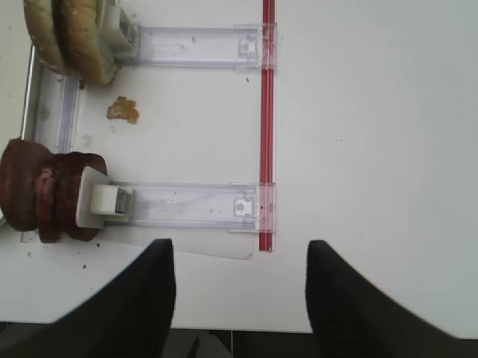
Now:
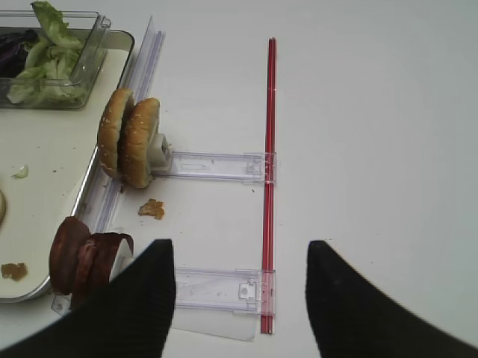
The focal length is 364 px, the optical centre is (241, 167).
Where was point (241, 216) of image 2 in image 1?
[234, 116]
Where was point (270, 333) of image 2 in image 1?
[270, 250]
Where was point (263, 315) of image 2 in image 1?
[261, 233]
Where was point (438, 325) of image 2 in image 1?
[456, 236]
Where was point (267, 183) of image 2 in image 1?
[264, 69]
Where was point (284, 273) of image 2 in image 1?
[286, 184]
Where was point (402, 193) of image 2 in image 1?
[438, 76]
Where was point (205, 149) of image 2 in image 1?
[183, 22]
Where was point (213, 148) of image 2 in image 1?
[194, 19]
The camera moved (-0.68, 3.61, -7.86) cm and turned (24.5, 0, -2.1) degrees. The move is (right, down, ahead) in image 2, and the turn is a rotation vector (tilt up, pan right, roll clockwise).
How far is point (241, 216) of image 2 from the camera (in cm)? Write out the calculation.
Match in image 1: (234, 116)
Lens distortion: small
Corrected for the turn = (234, 116) rotated by (-24.5, 0, 2.1) degrees = (233, 275)
Shift in y = 275 - 216 = 59 px
Pixels from centre = 275 - 167 = 108 px
Depth = (focal length · move down - pixels from centre · move ahead) / shift = (364 · 3.61 - 108 · (-7.86)) / 59 = (1314.04 - (-848.88)) / 59 = 2162.92 / 59 = 36.7 cm
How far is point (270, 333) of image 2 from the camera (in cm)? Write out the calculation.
Match in image 1: (270, 250)
Lens distortion: small
Corrected for the turn = (270, 250) rotated by (-24.5, 0, 2.1) degrees = (270, 446)
Shift in y = 446 - 333 = 113 px
Pixels from centre = 446 - 167 = 279 px
Depth = (focal length · move down - pixels from centre · move ahead) / shift = (364 · 3.61 - 279 · (-7.86)) / 113 = (1314.04 - (-2192.94)) / 113 = 3506.98 / 113 = 31.0 cm
